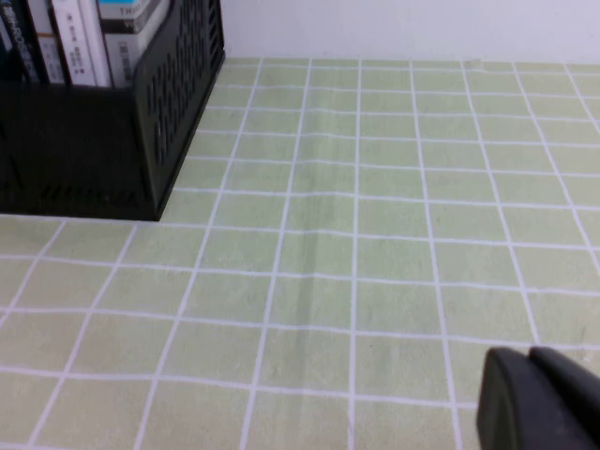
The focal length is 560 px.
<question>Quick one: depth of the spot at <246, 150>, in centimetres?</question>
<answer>44.2 cm</answer>
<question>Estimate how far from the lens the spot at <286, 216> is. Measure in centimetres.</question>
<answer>38.3 cm</answer>
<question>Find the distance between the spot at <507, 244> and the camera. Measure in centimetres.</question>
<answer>36.3 cm</answer>
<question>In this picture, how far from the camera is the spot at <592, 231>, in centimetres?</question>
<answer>37.3 cm</answer>
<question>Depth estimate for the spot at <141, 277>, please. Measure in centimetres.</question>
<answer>33.9 cm</answer>
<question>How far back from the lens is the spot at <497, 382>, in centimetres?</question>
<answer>10.4 cm</answer>
